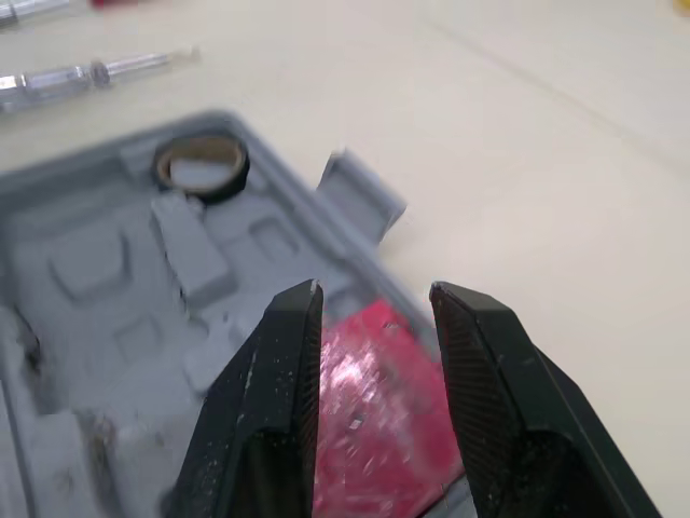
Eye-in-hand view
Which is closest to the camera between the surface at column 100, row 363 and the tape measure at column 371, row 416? The tape measure at column 371, row 416.
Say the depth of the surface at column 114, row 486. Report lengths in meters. Roughly 0.111 m.
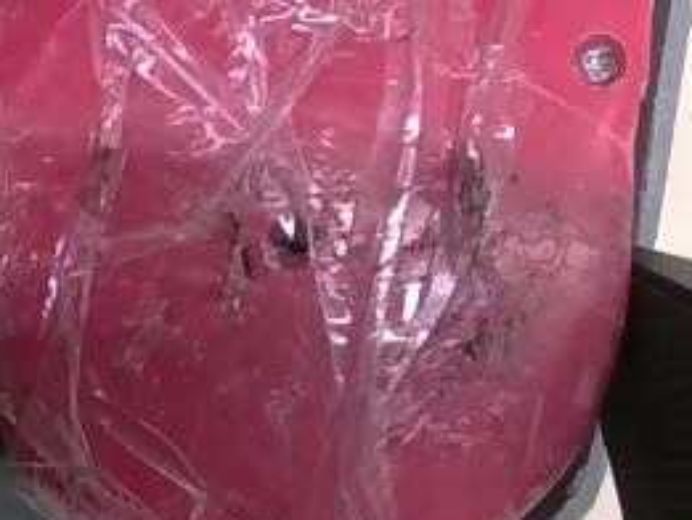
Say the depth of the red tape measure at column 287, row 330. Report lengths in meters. Roughly 0.083 m.
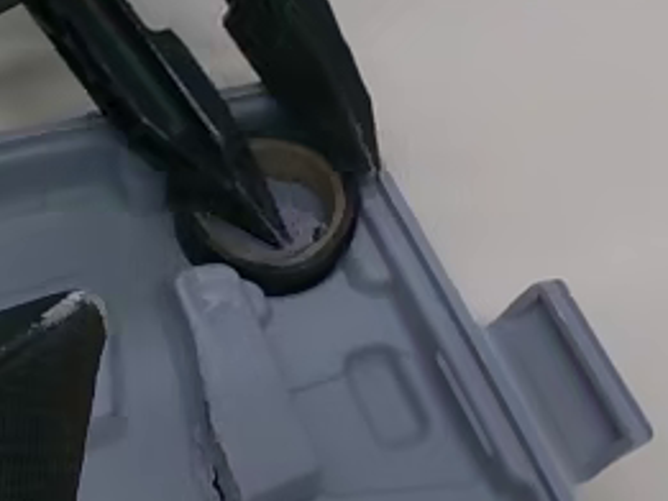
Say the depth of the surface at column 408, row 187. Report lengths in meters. Roughly 0.264 m.
